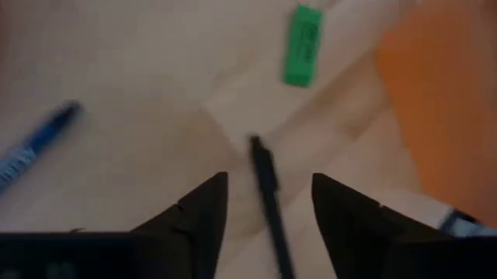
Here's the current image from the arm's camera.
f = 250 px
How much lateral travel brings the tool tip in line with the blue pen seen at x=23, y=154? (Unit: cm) 11.6 cm left.
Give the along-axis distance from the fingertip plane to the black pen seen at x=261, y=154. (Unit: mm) Approx. 56 mm.
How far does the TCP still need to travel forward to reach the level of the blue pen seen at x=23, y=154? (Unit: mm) Approx. 11 mm.
